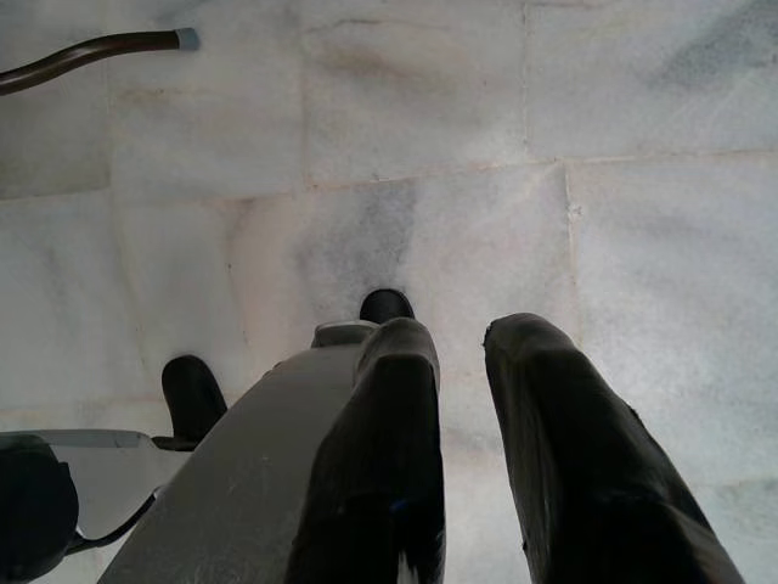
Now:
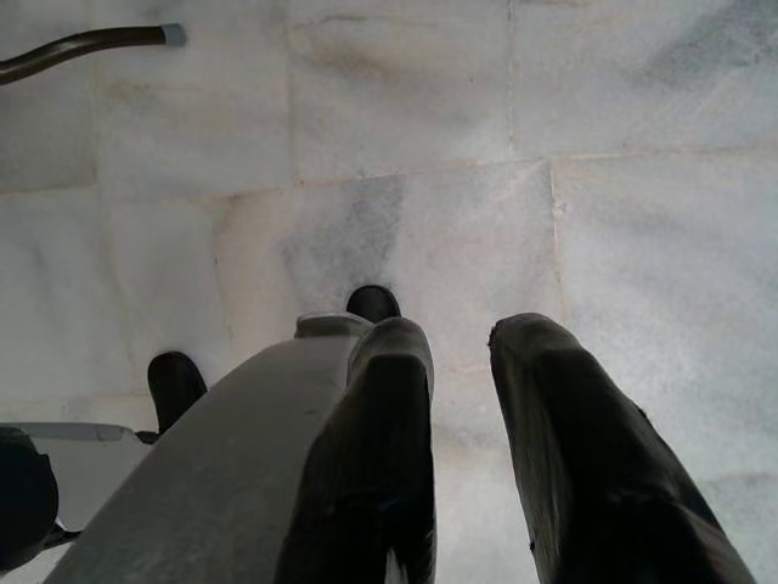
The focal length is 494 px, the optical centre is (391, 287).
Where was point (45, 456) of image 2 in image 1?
[65, 465]
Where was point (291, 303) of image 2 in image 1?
[305, 308]
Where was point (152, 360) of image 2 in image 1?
[166, 364]
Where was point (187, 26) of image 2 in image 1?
[201, 30]
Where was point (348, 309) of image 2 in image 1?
[362, 313]
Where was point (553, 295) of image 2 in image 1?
[568, 298]
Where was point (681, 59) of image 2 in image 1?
[697, 60]
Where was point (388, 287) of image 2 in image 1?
[402, 291]
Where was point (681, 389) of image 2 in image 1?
[698, 394]
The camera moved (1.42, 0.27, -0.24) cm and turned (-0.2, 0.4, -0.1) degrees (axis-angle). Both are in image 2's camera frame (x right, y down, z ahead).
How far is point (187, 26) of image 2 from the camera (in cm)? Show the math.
In image 1: (201, 30)
Lens distortion: small
With the camera's turn undone = (201, 30) rotated by (0.2, -0.4, 0.1) degrees = (197, 27)
Parallax in x = 197 - 187 = 10 px
Pixels from centre = 197 - 391 = -194 px
Depth = (focal length · move right - pixels from centre · move ahead) / parallax = (494 · 1.42 - (-194) · (-0.24)) / 10 = (701.48 - 46.56) / 10 = 654.92 / 10 = 65.5 cm
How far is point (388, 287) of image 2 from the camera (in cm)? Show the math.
In image 1: (402, 291)
Lens distortion: small
With the camera's turn undone = (402, 291) rotated by (0.2, -0.4, 0.1) degrees = (399, 289)
Parallax in x = 399 - 388 = 11 px
Pixels from centre = 399 - 391 = 8 px
Depth = (focal length · move right - pixels from centre · move ahead) / parallax = (494 · 1.42 - 8 · (-0.24)) / 11 = (701.48 - (-1.92)) / 11 = 703.4 / 11 = 63.9 cm
